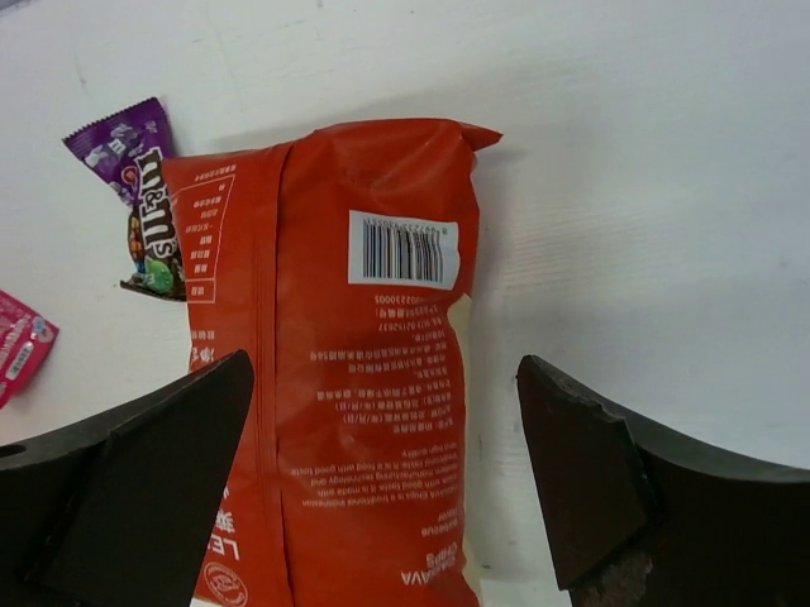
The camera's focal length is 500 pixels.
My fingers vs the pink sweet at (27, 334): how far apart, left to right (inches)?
Estimate: 11.5 inches to the left.
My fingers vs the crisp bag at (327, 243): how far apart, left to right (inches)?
Estimate: 1.0 inches to the left.
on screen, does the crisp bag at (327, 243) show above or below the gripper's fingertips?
In the photo, the crisp bag at (327, 243) is above the gripper's fingertips.
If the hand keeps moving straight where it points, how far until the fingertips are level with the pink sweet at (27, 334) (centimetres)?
14.6 centimetres from the fingertips.
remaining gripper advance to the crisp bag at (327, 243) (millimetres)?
65 millimetres along the approach axis.
